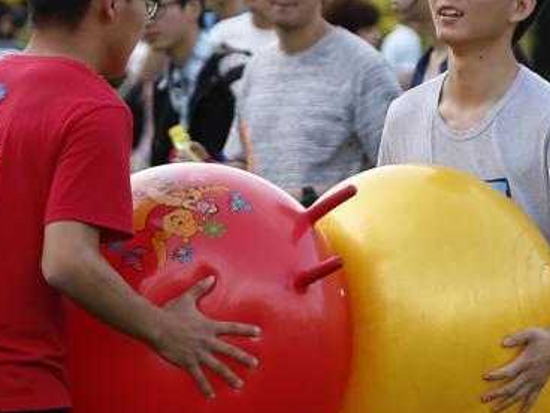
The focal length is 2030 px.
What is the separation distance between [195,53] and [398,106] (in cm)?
286

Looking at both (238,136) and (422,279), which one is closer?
(422,279)

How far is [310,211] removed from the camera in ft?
14.3

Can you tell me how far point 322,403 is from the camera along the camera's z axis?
4.21 meters

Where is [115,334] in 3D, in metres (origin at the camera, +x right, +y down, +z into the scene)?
(-0.32, 0.26, 4.09)

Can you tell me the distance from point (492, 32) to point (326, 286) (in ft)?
2.66

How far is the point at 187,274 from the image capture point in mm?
4086

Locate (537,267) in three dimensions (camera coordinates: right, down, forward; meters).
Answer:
(0.56, 0.13, 4.35)

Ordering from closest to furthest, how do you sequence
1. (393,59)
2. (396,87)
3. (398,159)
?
(398,159)
(396,87)
(393,59)

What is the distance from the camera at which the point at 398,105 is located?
16.1 feet

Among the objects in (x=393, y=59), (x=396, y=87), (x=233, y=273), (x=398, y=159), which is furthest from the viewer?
(x=393, y=59)

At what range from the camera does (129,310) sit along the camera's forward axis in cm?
395

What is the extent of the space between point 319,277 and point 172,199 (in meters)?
0.34

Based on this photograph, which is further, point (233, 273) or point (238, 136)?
point (238, 136)

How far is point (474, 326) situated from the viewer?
4228 millimetres

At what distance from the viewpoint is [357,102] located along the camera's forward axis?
6.51m

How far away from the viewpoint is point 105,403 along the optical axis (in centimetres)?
411

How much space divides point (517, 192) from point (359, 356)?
604mm

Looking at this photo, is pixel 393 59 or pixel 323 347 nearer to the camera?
pixel 323 347

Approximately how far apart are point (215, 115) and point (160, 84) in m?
0.49

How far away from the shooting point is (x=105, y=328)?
4095mm

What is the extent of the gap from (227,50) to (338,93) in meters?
1.01

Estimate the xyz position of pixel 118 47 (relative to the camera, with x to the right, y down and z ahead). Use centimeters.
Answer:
(-32, -33, 416)
